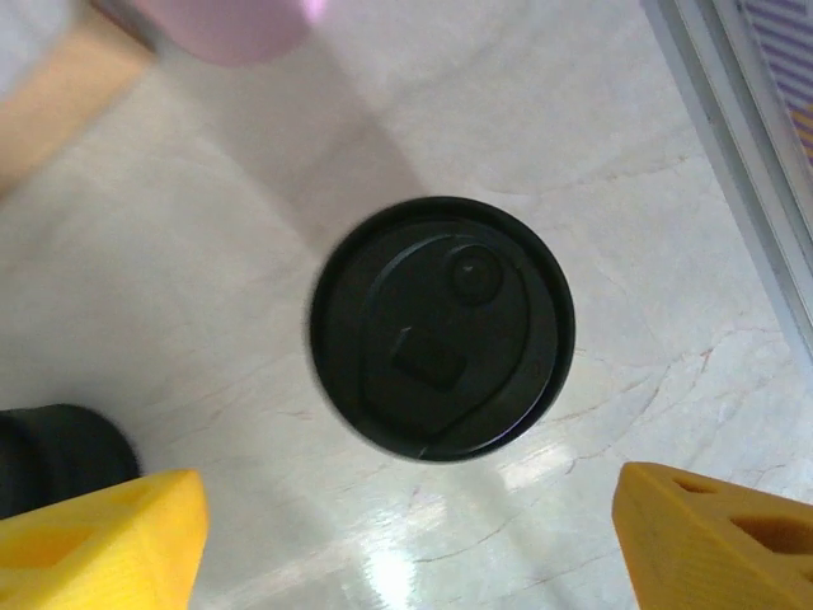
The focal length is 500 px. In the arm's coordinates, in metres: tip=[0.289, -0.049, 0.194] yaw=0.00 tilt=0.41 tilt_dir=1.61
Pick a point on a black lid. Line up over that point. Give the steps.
Black lid: at (445, 324)
Going straight down, the gripper lands at: (410, 413)
Offset right in the picture ≈ 0.010 m
Offset up in the picture ≈ 0.026 m
Picture right, in the arm's axes = (cos(yaw), sin(yaw)) = (cos(0.00), sin(0.00)) = (1.000, 0.000)
Picture up, in the arm's axes = (-sin(yaw), cos(yaw)) = (0.000, 1.000)
Move = offset right × picture right + offset up × picture up = 0.010 × (1.000, 0.000) + 0.026 × (0.000, 1.000) = (0.010, 0.026) m
New position = tip + move = (0.289, -0.049) + (0.010, 0.026) = (0.299, -0.023) m
Distance to move = √(0.010² + 0.026²) = 0.028 m
Already lined up (within 0.02 m)? 0.028 ≥ 0.02, so no
